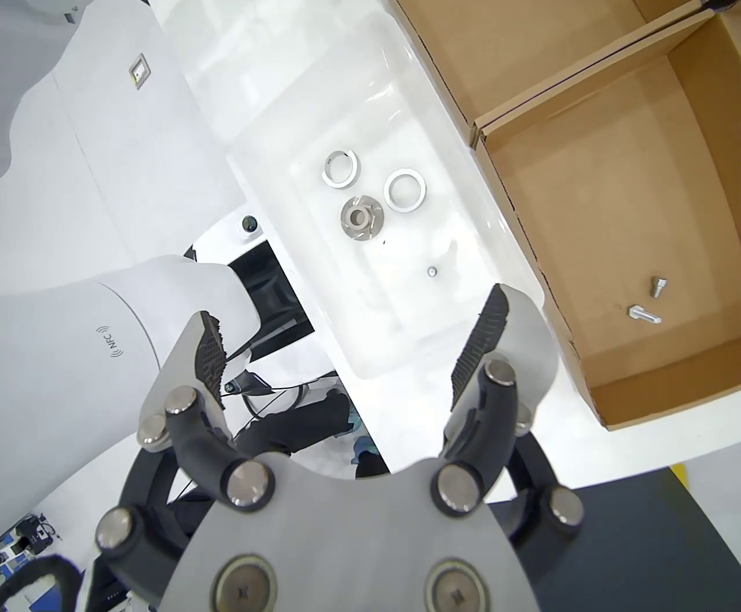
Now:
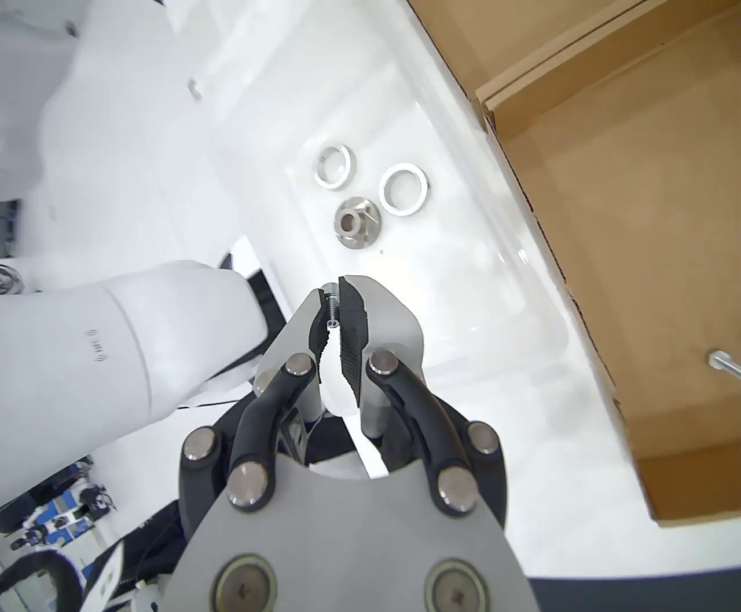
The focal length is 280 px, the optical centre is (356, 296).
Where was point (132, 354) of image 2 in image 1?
[143, 349]
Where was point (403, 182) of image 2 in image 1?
[404, 184]
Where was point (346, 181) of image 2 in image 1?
[352, 181]
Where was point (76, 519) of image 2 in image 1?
[16, 554]
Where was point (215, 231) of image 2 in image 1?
[164, 228]
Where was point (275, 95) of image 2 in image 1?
[278, 99]
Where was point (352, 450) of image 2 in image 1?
[334, 434]
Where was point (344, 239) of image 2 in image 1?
[351, 232]
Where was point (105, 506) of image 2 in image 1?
[47, 536]
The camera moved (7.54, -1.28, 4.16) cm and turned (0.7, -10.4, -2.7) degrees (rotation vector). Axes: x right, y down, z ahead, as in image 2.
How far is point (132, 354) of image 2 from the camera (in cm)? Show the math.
Match in image 1: (143, 349)
Lens distortion: small
With the camera's turn undone = (143, 349) rotated by (-0.7, 10.4, 2.7) degrees = (212, 339)
Disparity in x = 212 − 132 = 80 px
Pixels from centre = 212 − 356 = -144 px
Depth = (focal length × move right − pixels from centre × move ahead) / disparity = (280 × 7.54 − (-144) × 4.16) / 80 = (2111.2 − (-599.04)) / 80 = 2710.24 / 80 = 33.9 cm
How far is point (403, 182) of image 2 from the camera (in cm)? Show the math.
Match in image 1: (404, 184)
Lens distortion: small
With the camera's turn undone = (404, 184) rotated by (-0.7, 10.4, 2.7) degrees = (464, 186)
Disparity in x = 464 − 403 = 61 px
Pixels from centre = 464 − 356 = 108 px
Depth = (focal length × move right − pixels from centre × move ahead) / disparity = (280 × 7.54 − 108 × 4.16) / 61 = (2111.2 − 449.28) / 61 = 1661.92 / 61 = 27.2 cm
